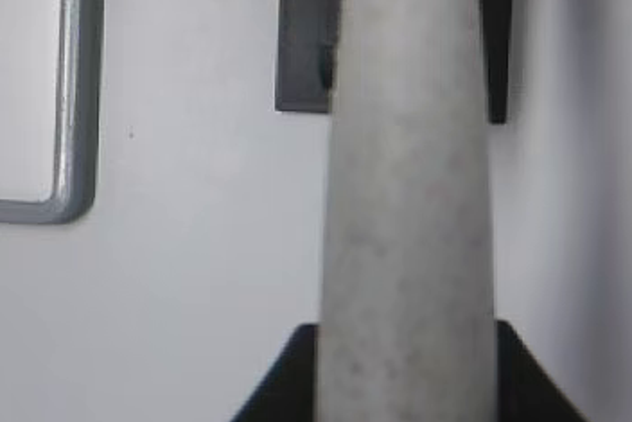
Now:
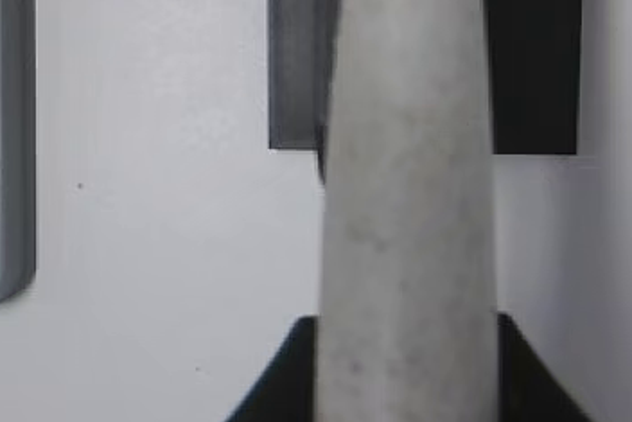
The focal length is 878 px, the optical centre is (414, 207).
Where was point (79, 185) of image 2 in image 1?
[131, 134]
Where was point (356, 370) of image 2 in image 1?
moved
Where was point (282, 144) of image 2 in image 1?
[288, 107]
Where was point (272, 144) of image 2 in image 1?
[279, 106]
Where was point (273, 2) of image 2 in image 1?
[285, 1]
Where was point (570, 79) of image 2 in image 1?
[503, 64]
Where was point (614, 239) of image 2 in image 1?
[535, 186]
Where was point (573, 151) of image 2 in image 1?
[505, 118]
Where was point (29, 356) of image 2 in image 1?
[85, 265]
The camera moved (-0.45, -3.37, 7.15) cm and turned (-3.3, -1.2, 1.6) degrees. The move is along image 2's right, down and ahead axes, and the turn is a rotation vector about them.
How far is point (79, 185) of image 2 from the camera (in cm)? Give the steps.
Match in image 1: (131, 134)
Lens distortion: small
With the camera's turn undone = (131, 134) rotated by (3.3, 1.2, -1.6) degrees = (147, 91)
Parallax in y = 91 - 185 = -94 px
Pixels from centre = 91 - 207 = -116 px
Depth = (focal length * move down - pixels from centre * move ahead) / parallax = (878 * (-3.37) - (-116) * 7.15) / (-94) = (-2958.86 - (-829.4)) / (-94) = -2129.46 / (-94) = 22.7 cm
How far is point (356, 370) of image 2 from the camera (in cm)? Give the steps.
Match in image 1: it moved, so can't triangulate
Depth ≈ 8.3 cm
